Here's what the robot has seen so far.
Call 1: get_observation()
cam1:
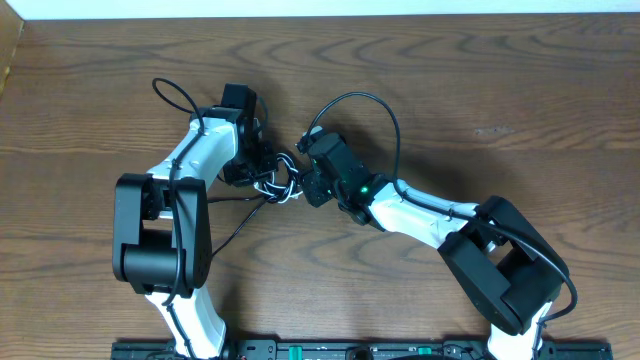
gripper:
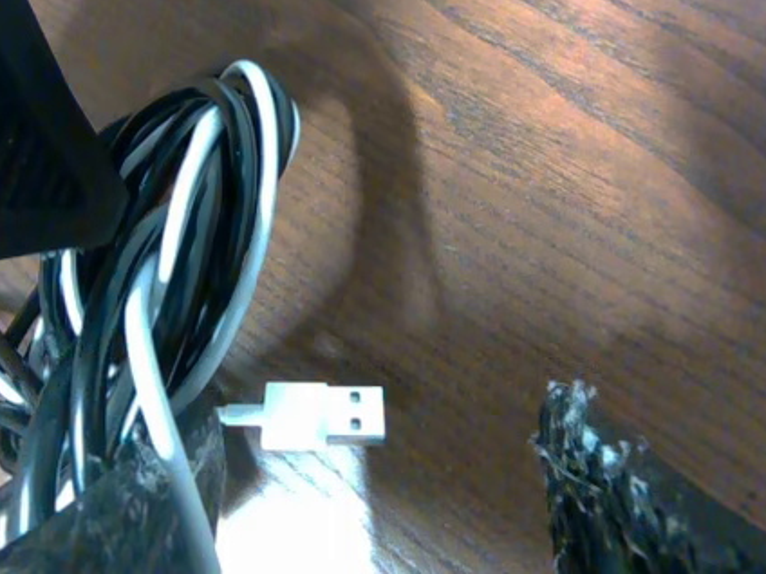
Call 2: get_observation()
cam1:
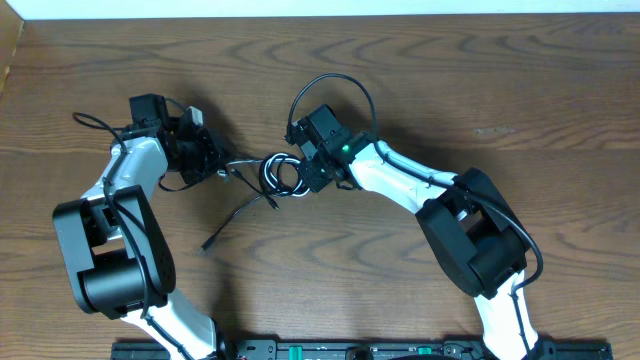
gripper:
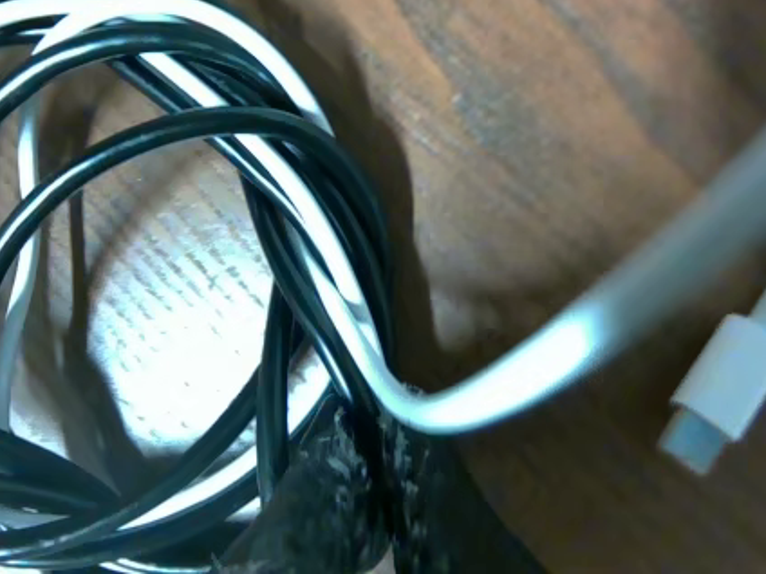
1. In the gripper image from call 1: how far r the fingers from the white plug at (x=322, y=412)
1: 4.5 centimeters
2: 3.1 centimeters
2: 3.1 centimeters
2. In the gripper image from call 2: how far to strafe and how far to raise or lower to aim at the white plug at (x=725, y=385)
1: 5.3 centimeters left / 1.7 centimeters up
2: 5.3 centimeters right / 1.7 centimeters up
2: 5.3 centimeters right / 1.7 centimeters up
